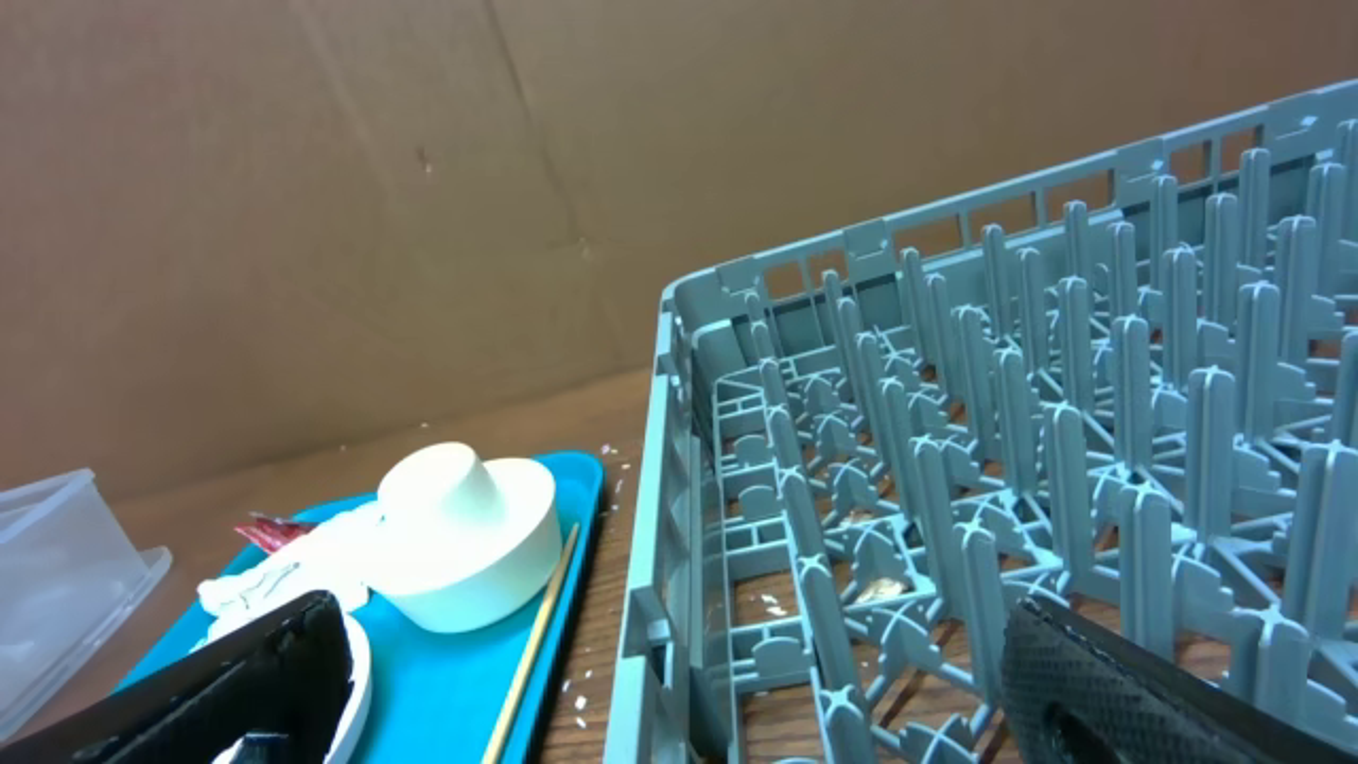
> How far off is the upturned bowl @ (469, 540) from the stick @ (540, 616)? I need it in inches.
They're about 2.2in apart.
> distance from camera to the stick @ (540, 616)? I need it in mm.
Maybe 370mm.
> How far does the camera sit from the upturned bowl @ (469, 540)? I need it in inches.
I'd estimate 14.6in.
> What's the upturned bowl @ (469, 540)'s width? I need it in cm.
I'd put it at 10.5cm.
